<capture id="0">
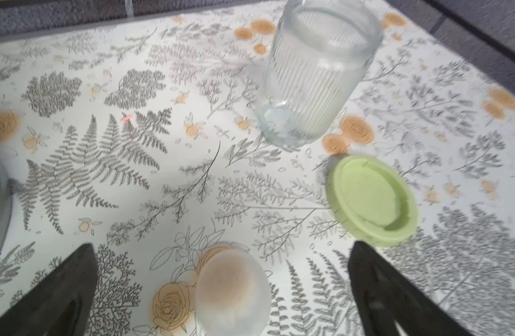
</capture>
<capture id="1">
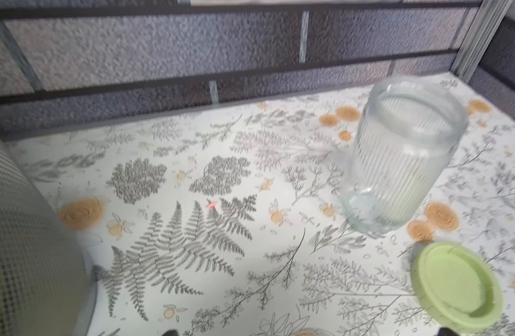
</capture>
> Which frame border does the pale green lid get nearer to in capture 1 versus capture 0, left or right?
right
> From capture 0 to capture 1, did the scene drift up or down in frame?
down
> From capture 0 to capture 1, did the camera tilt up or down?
up
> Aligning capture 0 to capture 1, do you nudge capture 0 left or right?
right
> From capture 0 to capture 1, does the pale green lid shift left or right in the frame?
right
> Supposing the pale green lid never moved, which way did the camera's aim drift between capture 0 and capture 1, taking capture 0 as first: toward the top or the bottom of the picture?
the top
